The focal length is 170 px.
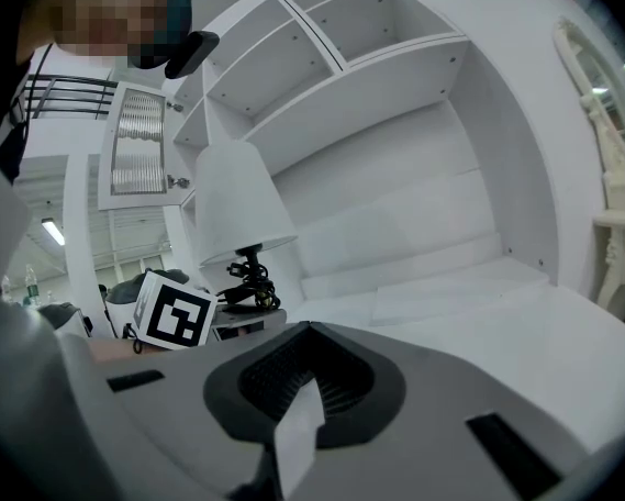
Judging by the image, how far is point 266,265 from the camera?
50.1 cm

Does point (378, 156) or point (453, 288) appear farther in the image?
point (378, 156)

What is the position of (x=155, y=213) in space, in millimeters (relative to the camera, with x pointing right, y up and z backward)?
(-3416, 777, -2745)

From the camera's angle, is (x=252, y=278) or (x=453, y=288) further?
(x=453, y=288)

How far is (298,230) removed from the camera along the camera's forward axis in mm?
621

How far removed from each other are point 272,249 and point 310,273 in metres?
0.178

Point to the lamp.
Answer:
(241, 204)

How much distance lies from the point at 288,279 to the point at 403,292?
373 mm

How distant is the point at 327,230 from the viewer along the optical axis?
571mm

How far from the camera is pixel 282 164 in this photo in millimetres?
531

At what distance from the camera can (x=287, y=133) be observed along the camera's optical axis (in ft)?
1.223

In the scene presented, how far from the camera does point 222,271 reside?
2.066ft

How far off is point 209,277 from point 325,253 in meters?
0.454

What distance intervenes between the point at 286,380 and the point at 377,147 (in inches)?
22.62

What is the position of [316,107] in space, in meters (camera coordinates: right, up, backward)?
(0.011, 0.322, -0.302)

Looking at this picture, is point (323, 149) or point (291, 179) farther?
point (291, 179)

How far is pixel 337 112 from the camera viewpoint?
1.102 ft

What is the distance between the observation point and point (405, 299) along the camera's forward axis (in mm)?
380
